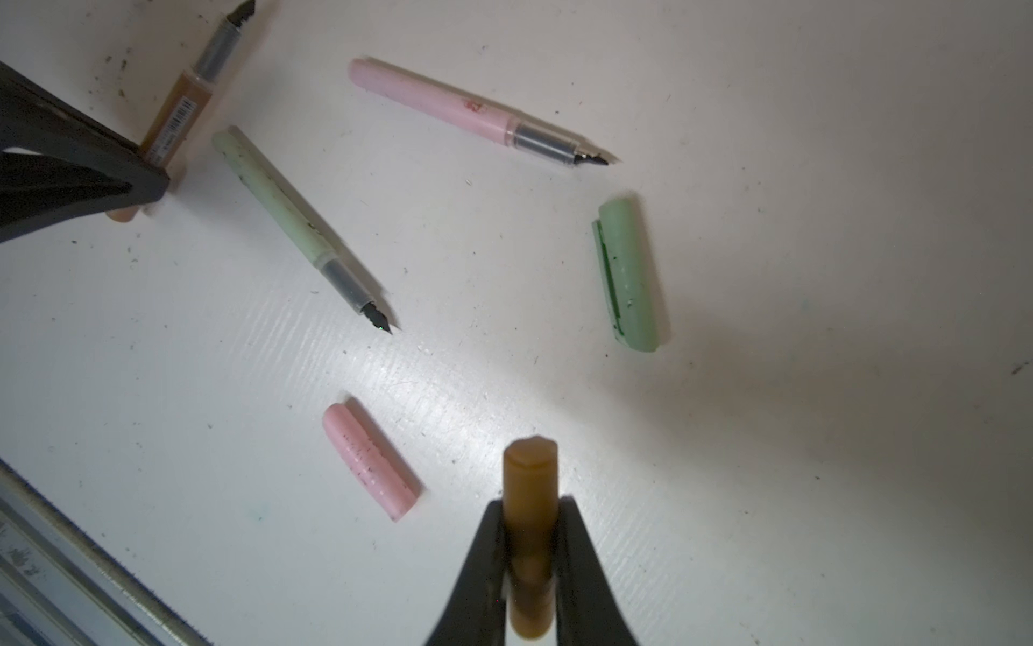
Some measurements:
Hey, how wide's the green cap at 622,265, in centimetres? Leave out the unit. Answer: 1.7
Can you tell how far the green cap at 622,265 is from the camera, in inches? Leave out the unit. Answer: 5.6
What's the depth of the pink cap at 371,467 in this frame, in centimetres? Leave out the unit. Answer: 16.3
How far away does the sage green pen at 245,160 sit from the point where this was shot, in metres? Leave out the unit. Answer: 0.170
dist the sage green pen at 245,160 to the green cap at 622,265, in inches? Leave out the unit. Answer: 7.1
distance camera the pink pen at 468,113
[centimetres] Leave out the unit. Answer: 14.9
